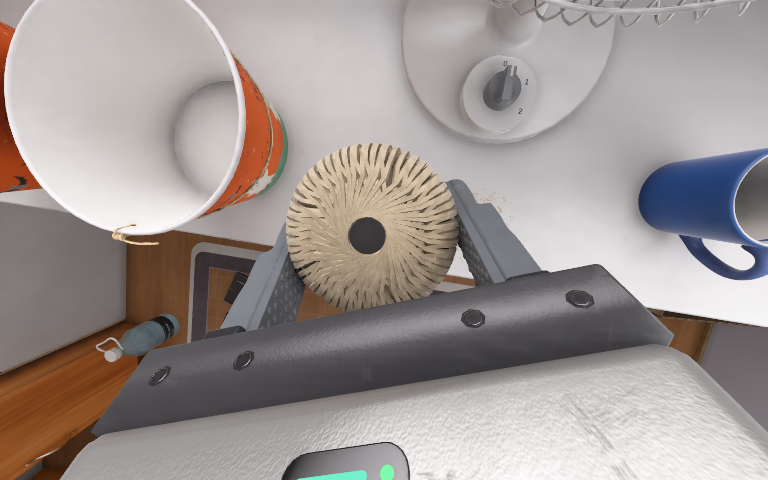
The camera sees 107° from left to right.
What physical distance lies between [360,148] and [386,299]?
2.41 inches

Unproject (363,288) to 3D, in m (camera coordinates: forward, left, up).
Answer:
(0.112, 0.008, -0.019)

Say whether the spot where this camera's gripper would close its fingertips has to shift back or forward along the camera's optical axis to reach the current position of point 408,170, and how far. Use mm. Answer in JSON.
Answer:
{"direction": "back", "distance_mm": 47}

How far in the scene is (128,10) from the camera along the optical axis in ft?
0.727

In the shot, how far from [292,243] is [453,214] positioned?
6.4 cm

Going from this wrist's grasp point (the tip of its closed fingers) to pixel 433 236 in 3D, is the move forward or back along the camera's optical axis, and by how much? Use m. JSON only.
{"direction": "back", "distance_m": 0.045}

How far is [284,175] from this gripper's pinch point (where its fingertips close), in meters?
0.228

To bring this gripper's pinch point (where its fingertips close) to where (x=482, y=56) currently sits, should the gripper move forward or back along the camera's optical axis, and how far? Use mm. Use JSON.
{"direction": "forward", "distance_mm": 124}

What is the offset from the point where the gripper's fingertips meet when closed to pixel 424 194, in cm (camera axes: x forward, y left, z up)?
(-4.6, -1.9, 0.4)

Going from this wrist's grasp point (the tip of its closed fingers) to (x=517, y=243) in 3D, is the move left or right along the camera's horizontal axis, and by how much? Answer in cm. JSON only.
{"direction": "right", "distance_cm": 4.7}

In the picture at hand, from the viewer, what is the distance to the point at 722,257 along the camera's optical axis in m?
0.320

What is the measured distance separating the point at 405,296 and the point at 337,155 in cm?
6.0

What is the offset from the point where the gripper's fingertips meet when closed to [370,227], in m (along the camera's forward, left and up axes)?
(-0.043, 0.001, -0.008)

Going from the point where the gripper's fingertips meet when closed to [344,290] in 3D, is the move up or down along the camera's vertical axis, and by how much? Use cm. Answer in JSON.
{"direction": "down", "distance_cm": 3.3}

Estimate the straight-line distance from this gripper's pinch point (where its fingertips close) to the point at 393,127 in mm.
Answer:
206

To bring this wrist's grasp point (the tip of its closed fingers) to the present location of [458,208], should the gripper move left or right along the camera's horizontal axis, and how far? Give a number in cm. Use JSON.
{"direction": "right", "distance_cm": 3.5}

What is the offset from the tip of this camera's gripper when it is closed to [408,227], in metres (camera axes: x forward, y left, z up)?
(-0.045, -0.014, -0.008)

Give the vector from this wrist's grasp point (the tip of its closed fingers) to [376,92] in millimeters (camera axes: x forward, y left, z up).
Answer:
(167, 4, 150)

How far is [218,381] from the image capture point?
6.1 cm

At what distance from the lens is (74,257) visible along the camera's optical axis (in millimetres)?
1023
